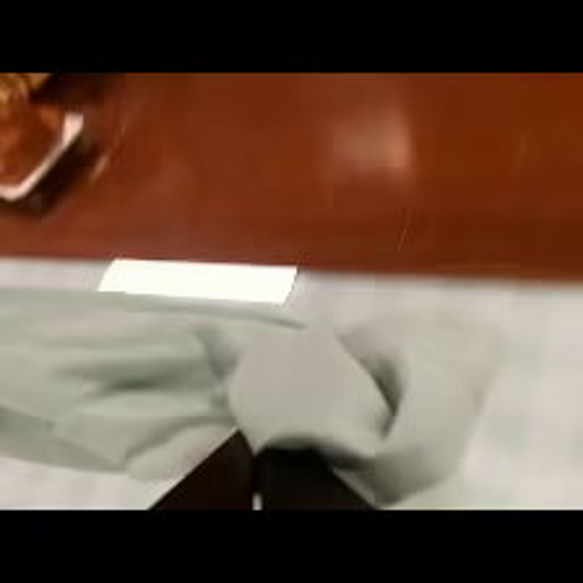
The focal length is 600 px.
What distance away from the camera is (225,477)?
0.148 metres

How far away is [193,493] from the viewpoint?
13.7cm

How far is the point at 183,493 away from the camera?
13.8cm

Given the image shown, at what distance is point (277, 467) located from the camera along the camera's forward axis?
0.159 m

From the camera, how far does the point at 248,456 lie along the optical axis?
0.168 m

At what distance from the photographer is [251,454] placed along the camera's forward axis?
0.171m

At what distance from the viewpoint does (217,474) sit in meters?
0.149
